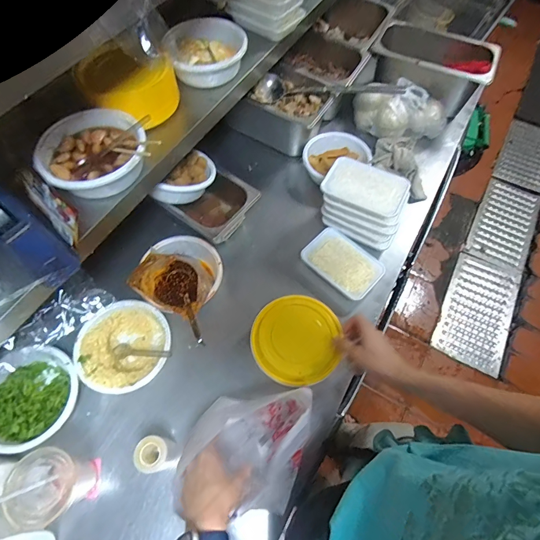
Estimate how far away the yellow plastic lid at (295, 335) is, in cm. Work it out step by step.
Edges: (295, 294), (295, 387)
Real size ≈ 17.3 cm
Size in pixels = 387 − 294 = 93 px
Focal length ≈ 350 px
Distance from the camera = focal length × real size ÷ size in pixels = 350 × 17.3 ÷ 93 = 65.1 cm
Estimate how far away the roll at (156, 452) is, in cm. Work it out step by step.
Edges: (133, 454), (180, 454)
Real size ≈ 7.9 cm
Size in pixels = 180 − 133 = 47 px
Distance from the camera = focal length × real size ÷ size in pixels = 350 × 7.9 ÷ 47 = 58.8 cm
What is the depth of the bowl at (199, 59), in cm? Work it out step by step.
Edges: (162, 45), (248, 45)
Real size ≈ 17.4 cm
Size in pixels = 248 − 162 = 86 px
Distance from the camera = focal length × real size ÷ size in pixels = 350 × 17.4 ÷ 86 = 70.8 cm
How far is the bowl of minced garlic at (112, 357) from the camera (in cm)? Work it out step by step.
Edges: (73, 346), (171, 346)
Real size ≈ 18.8 cm
Size in pixels = 171 − 73 = 98 px
Distance from the camera = focal length × real size ÷ size in pixels = 350 × 18.8 ÷ 98 = 67.1 cm
